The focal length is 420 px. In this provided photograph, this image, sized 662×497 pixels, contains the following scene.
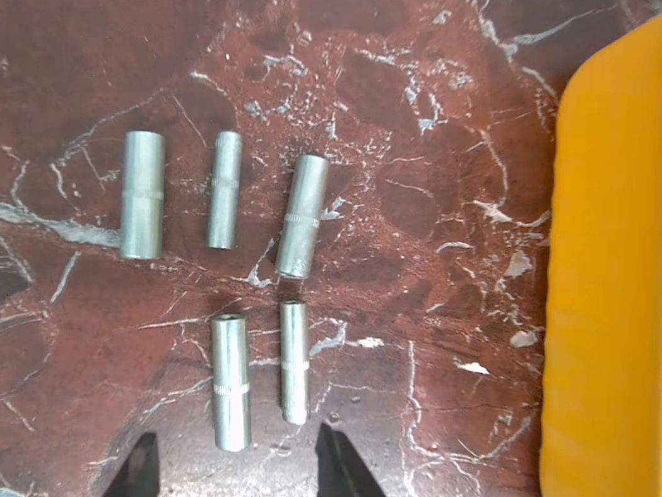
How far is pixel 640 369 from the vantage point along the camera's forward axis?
0.170 m

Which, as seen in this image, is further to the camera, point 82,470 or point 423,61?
point 423,61

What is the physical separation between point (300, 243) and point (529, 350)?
0.121 meters

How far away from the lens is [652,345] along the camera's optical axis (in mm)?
166

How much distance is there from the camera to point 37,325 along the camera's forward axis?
0.156m

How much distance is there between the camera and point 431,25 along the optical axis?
21.0 centimetres

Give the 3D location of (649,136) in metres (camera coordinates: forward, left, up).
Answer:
(0.172, -0.108, 0.038)

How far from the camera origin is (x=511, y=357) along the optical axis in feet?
0.730

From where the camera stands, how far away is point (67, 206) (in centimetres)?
15.9

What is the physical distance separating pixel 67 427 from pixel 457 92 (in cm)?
22.2

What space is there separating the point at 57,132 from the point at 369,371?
0.550 ft

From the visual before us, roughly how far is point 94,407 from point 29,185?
0.090 metres

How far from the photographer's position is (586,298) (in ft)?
0.647

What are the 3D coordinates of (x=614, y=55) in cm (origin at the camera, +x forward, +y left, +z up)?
(19.7, -11.3, 7.5)

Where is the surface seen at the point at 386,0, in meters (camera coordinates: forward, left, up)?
(0.202, -0.025, 0.111)

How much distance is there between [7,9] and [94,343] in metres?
0.139

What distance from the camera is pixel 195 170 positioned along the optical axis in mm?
176

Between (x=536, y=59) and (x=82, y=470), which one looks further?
(x=536, y=59)

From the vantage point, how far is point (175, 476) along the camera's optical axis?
17.5 cm

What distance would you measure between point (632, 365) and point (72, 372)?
206 mm

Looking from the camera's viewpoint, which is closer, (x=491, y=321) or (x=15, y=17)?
(x=15, y=17)
